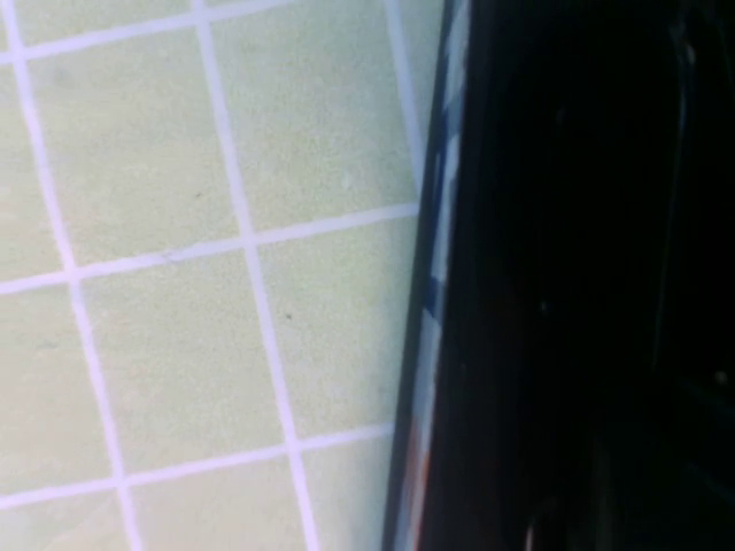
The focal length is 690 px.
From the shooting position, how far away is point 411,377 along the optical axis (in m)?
0.16

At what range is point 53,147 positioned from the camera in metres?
0.15

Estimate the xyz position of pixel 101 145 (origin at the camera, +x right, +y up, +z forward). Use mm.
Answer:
(-58, 32, 155)

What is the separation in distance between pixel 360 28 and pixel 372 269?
0.05 metres

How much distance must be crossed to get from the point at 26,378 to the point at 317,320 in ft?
0.22

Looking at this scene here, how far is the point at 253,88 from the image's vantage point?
154mm

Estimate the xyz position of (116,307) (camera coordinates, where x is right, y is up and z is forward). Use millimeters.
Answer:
(-56, -4, 158)

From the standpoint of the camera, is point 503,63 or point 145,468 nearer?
point 503,63

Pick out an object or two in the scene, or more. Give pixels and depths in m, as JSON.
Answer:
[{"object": "case", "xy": [517, 288], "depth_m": 0.139}]

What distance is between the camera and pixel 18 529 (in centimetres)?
16.3

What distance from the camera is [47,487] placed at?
0.16 metres

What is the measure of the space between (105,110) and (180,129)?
17mm

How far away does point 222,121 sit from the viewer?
15.4 cm

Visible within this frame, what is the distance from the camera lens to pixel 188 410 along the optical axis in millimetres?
161

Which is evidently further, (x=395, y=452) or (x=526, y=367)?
(x=395, y=452)

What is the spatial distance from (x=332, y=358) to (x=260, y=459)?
29 millimetres

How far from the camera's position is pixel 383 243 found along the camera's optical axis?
0.516 feet
